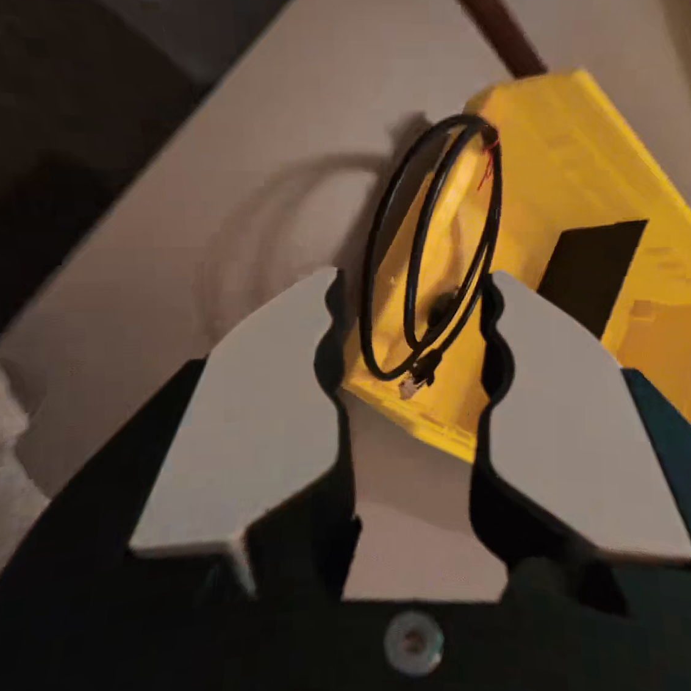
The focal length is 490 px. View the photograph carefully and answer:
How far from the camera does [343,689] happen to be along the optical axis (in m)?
0.051

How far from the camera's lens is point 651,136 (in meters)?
0.414

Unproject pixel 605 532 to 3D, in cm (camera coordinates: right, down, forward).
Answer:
(3.5, 2.5, 6.3)

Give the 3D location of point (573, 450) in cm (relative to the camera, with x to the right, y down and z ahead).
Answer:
(3.7, 1.6, 7.4)

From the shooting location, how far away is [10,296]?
0.877m

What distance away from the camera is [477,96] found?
289 mm

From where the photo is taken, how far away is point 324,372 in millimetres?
99

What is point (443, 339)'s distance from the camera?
0.345 m

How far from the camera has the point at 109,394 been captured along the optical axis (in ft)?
0.883

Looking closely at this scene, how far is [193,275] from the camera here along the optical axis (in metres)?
0.275

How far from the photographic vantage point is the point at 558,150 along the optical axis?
0.297 metres

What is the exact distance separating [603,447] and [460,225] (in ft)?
0.946

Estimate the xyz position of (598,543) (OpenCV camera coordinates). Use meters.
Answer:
(0.034, 0.025, 0.062)

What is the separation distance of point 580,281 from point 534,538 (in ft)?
1.083
